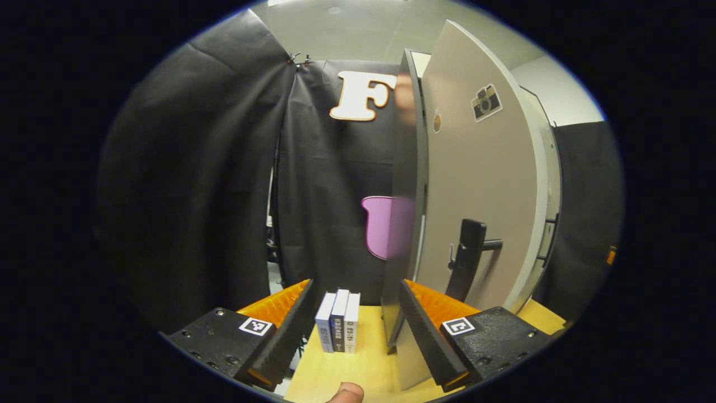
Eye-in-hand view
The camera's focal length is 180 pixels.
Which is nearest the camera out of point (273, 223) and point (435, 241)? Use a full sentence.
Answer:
Of the two, point (273, 223) and point (435, 241), the one nearest the camera is point (435, 241).
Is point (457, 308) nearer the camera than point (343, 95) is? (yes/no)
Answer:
yes
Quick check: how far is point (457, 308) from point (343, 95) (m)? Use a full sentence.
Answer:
distance from point (457, 308) to point (343, 95) is roughly 0.765m
